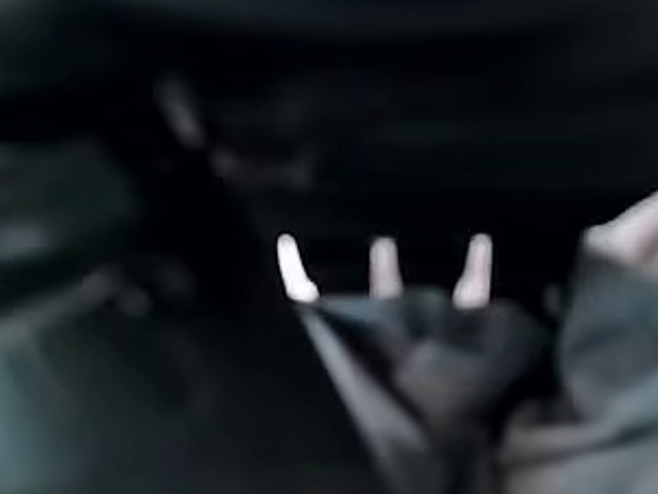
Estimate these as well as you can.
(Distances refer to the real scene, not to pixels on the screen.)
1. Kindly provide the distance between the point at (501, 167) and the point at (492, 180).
2 mm
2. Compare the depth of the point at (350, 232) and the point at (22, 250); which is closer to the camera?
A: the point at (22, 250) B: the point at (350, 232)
A
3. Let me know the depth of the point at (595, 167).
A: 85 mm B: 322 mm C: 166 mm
A
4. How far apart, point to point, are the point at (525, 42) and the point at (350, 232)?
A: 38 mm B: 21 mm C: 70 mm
A
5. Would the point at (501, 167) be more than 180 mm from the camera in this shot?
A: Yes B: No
B
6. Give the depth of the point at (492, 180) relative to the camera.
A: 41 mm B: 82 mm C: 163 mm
B
